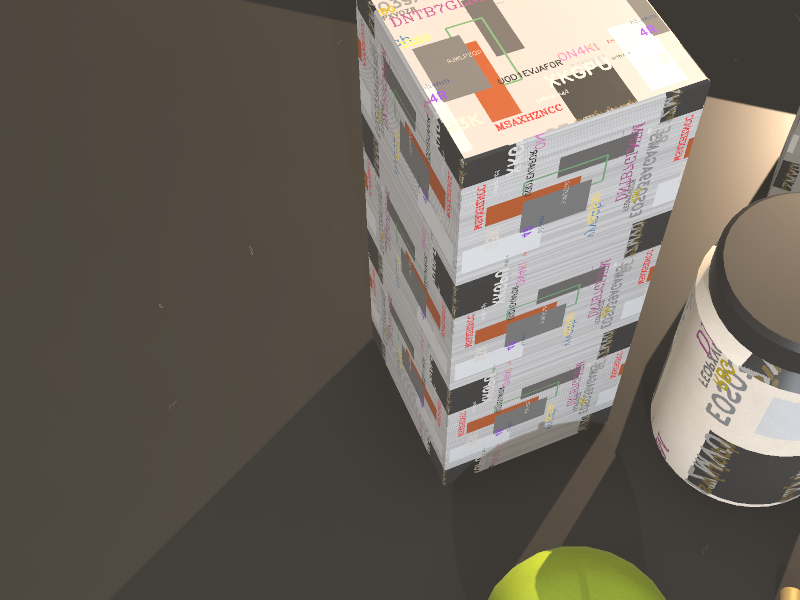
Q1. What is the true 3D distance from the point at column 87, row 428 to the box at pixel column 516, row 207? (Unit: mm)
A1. It comes to 230 millimetres.

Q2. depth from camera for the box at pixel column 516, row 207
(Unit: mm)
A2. Depth: 314 millimetres.

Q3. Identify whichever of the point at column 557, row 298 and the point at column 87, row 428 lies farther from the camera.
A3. That would be the point at column 87, row 428.

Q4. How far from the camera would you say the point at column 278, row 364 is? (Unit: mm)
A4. The camera is 481 millimetres from the point at column 278, row 364.

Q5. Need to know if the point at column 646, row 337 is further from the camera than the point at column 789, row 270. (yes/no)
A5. yes

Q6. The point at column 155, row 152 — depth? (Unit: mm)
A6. Roughly 545 millimetres from the viewpoint.

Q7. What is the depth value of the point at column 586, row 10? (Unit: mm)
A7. 318 millimetres.

